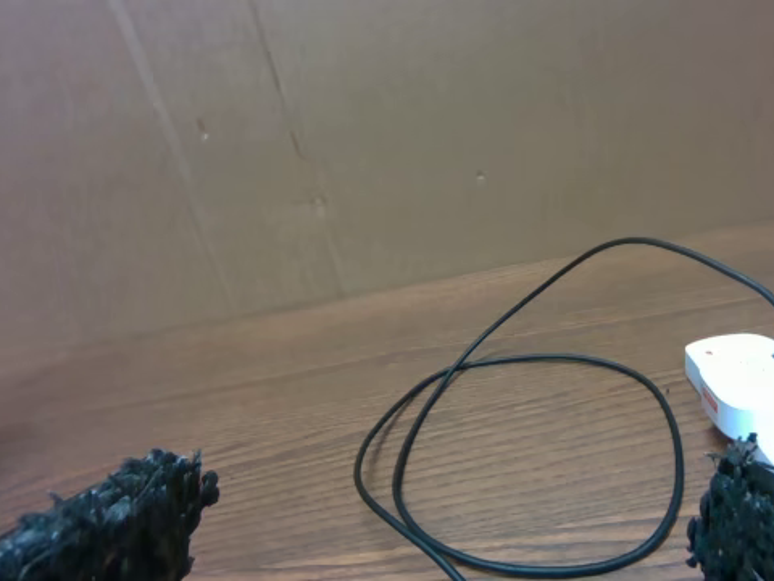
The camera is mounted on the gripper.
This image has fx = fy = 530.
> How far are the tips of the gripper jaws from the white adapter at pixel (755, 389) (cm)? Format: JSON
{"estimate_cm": 25.7}
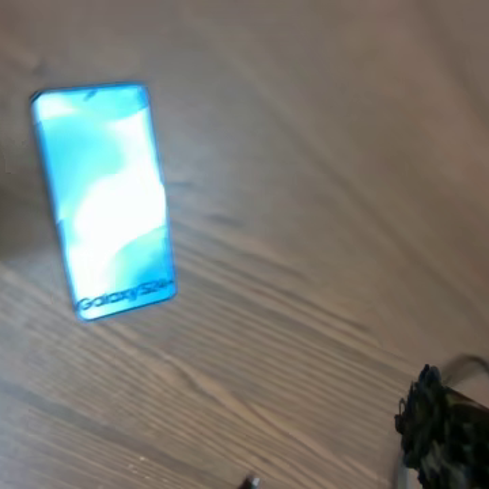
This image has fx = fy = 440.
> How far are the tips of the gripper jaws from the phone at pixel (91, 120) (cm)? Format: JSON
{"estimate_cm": 23.8}
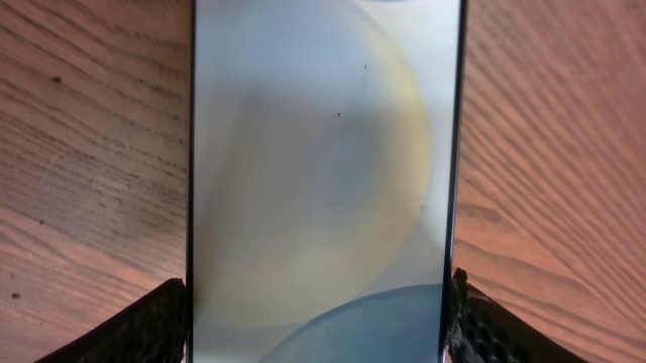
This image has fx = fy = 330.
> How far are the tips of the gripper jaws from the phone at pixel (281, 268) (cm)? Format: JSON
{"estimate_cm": 1.5}
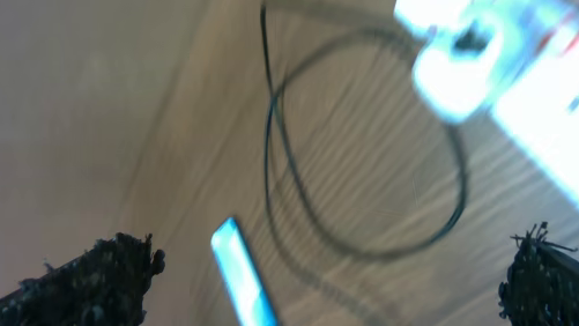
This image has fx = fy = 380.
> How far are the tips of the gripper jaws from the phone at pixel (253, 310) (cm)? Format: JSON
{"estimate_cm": 43.5}
